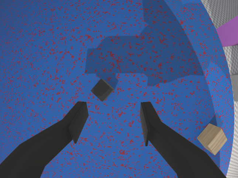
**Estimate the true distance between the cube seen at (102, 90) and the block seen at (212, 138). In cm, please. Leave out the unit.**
15.5

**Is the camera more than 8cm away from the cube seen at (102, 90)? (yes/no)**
Yes

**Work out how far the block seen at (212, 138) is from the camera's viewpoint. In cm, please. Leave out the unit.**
10.6

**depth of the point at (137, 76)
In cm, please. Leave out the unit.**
13.9

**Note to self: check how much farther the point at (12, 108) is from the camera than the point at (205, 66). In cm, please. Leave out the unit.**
2.0

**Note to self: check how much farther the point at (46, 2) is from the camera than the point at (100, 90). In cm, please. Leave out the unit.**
2.3

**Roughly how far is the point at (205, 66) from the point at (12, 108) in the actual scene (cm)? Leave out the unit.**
34.0

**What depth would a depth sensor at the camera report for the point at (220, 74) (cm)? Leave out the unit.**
13.1

